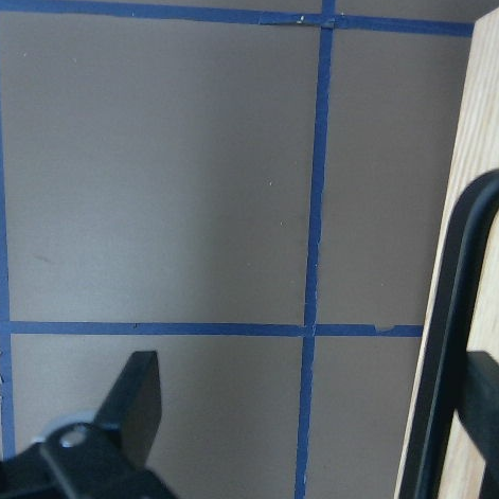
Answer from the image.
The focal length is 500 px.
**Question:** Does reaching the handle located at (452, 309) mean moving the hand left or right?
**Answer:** Going by the photo, right.

